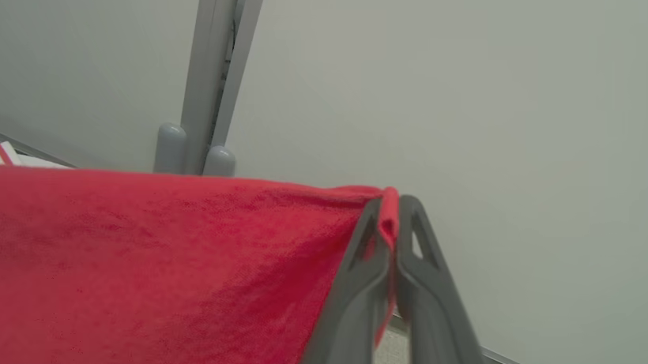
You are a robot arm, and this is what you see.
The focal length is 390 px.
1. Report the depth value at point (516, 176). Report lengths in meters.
around 0.476 m
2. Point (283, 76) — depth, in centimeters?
around 49.5 cm
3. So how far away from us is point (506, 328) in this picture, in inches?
around 25.4 in
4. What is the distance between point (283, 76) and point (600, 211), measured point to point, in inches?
around 17.8 in
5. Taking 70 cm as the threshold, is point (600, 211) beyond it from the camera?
nope
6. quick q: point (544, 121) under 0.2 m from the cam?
nope
